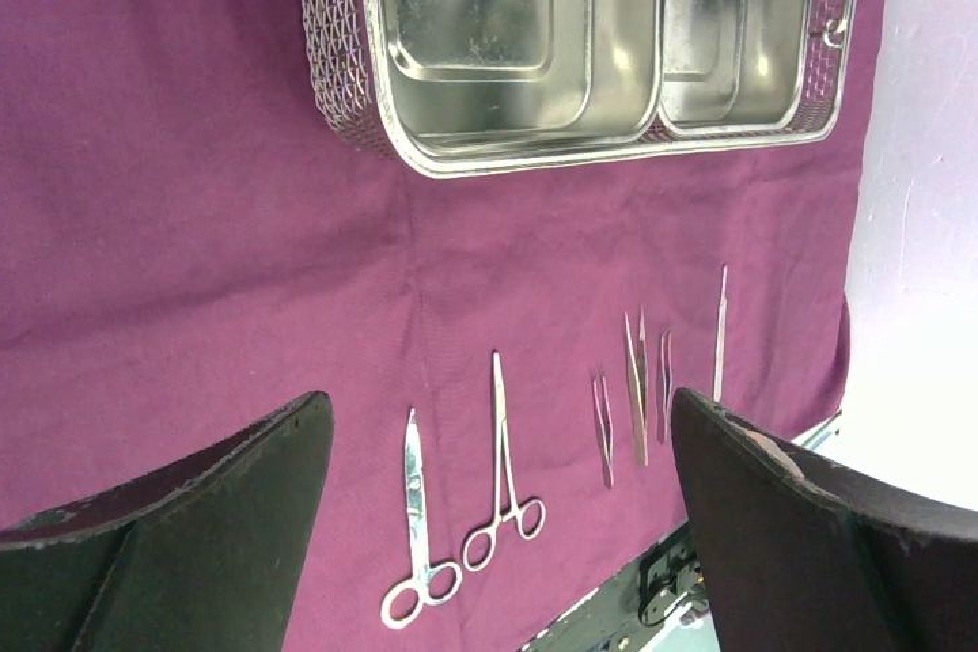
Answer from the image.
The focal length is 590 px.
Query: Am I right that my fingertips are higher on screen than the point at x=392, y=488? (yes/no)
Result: Yes
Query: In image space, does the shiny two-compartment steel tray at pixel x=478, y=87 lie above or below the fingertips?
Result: Above
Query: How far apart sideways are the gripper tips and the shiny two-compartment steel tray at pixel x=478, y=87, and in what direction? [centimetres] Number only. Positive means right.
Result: -1.0
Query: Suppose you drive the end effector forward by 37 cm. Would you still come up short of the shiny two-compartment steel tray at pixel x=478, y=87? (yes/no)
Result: No
